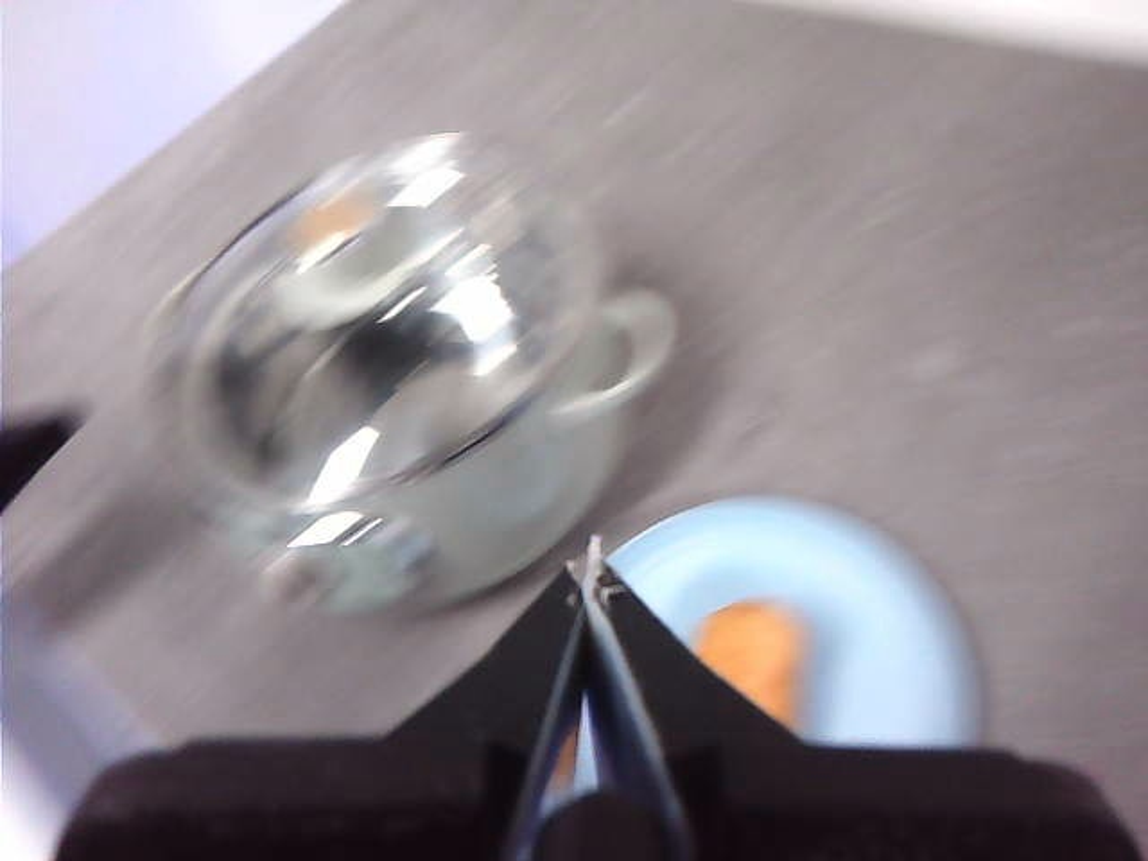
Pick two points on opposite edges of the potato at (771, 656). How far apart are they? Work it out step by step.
True span ≈ 4.9 cm
Endpoints: (716, 612), (803, 681)
Span in pixels = √((803 − 716)² + (681 − 612)²) = 111 px
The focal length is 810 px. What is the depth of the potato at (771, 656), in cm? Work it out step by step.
Depth = focal length × true span ÷ span in pixels = 810 × 4.9 ÷ 111 = 35.8 cm
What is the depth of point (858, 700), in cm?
40.1
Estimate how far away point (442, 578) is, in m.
0.427
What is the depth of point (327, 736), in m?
0.442
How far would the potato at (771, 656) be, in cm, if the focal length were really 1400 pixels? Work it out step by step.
Depth = focal length × true span ÷ span in pixels = 1400 × 4.9 ÷ 111 = 61.8 cm
